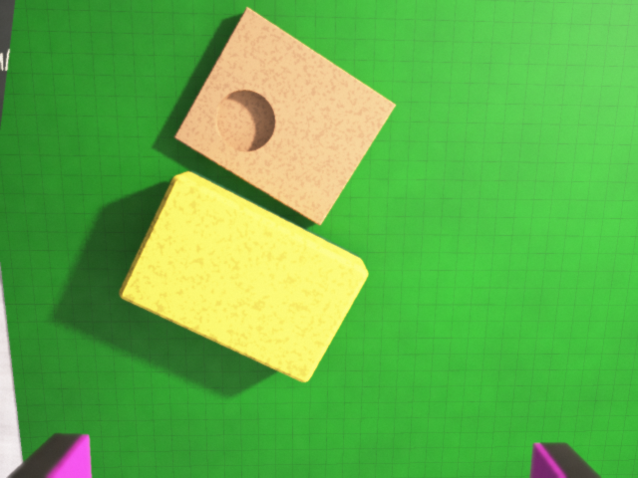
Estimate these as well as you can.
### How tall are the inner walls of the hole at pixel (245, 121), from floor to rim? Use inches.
0.3

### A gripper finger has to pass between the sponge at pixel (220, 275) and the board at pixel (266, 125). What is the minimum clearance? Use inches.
0.2

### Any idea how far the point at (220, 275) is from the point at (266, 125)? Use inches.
2.6

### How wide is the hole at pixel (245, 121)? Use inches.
1.0

